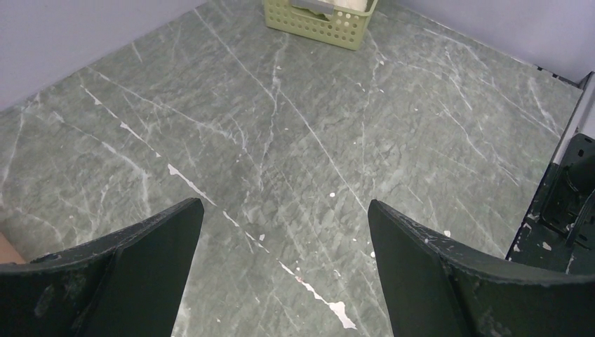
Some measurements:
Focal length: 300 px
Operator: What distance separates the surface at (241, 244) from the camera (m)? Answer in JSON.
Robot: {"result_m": 0.380}
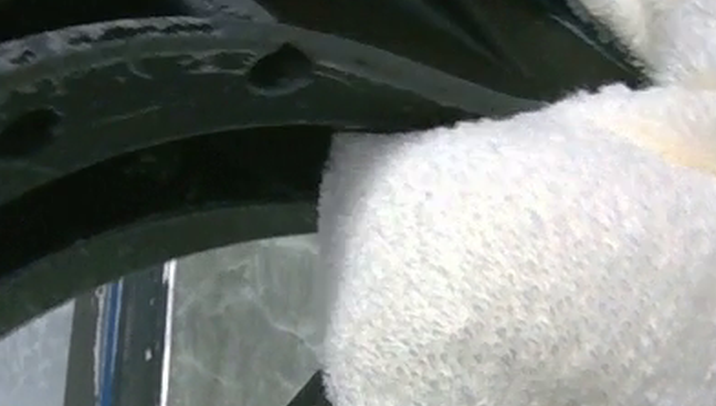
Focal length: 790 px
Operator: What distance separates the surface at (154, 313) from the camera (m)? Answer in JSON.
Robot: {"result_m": 0.362}
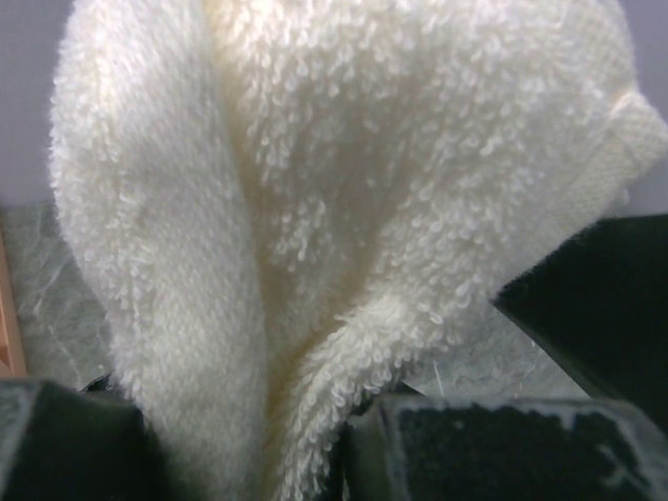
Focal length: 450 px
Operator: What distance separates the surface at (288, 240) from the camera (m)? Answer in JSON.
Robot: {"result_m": 0.068}
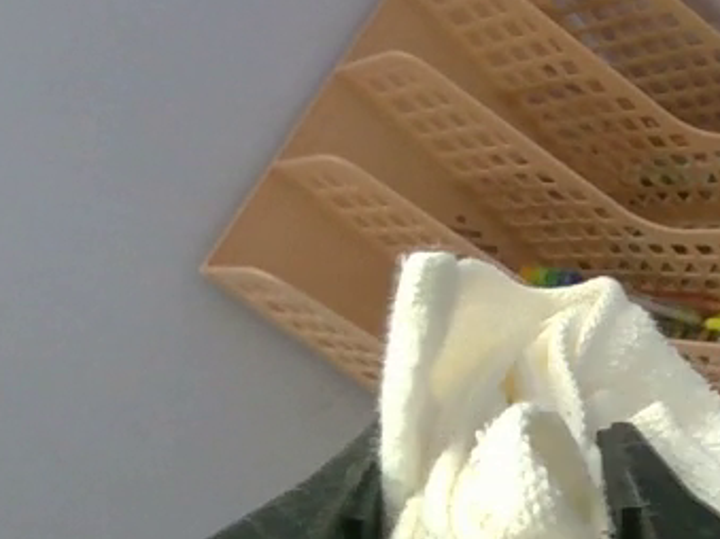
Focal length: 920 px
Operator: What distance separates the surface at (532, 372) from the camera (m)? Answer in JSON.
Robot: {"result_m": 0.140}
